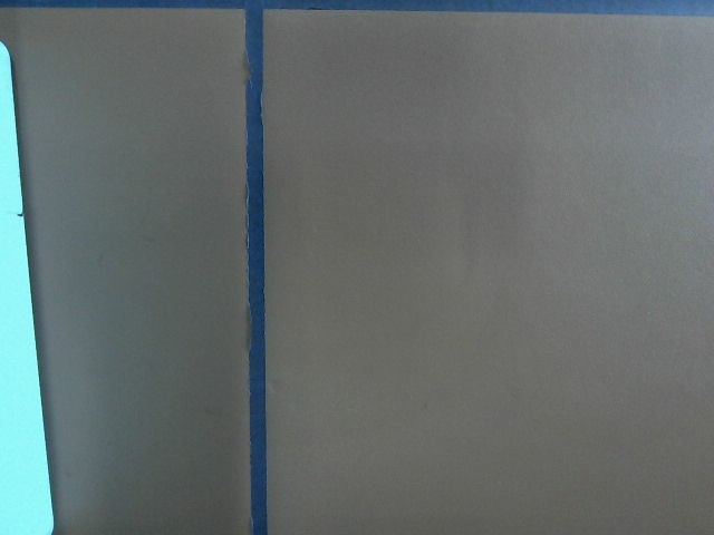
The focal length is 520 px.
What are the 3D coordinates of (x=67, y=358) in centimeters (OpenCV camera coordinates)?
(-17.5, 5.6, 30.9)

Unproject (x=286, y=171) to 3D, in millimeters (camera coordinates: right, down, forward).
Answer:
(-42, -55, 301)

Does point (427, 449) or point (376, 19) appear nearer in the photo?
point (376, 19)

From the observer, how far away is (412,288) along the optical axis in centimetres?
30.9

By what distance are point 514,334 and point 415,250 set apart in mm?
80

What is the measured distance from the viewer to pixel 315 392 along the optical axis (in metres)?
0.315

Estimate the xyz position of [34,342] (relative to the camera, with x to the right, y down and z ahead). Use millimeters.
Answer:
(-193, 46, 306)

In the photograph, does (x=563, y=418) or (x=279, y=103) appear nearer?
(x=279, y=103)

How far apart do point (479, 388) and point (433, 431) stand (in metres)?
0.039

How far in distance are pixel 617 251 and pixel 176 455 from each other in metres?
0.295

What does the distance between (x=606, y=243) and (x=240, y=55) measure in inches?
9.50

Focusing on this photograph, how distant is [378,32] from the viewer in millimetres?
294

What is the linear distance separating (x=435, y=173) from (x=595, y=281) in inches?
4.60

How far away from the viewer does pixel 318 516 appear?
322 mm

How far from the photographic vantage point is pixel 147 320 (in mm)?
308

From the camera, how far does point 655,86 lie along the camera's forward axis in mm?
300

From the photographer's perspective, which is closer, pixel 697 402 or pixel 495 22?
pixel 495 22

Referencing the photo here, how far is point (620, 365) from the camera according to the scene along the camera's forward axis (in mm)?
317

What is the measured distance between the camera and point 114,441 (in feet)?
1.034

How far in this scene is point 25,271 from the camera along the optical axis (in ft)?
0.988

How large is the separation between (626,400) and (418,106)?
0.723ft
